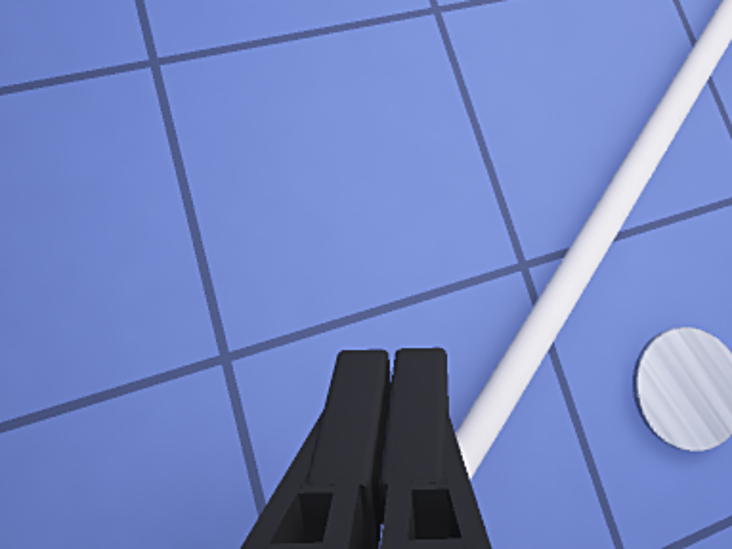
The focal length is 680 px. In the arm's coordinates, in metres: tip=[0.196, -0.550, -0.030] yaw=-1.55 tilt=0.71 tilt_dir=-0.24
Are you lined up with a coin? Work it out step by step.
Coin: at (688, 389)
Spot straight below the gripper: (378, 382)
Gap right in the picture ≈ 0.056 m
Gap up in the picture ≈ -0.002 m
Picture right, in the arm's axes = (cos(yaw), sin(yaw)) = (cos(-1.55), sin(-1.55)) = (0.021, -1.000)
Picture up, in the arm's axes = (-sin(yaw), cos(yaw)) = (1.000, 0.021)
Move = gap right × picture right + gap up × picture up = 0.056 × (0.021, -1.000) + (-0.002) × (1.000, 0.021) = (-0.001, -0.056) m
Target = tip + move = (0.196, -0.550) + (-0.001, -0.056) = (0.195, -0.606) m
Distance to move = √((-0.001)² + (-0.056)²) = 0.056 m
Lined up (within 0.02 m)? 0.056 ≥ 0.02, so no
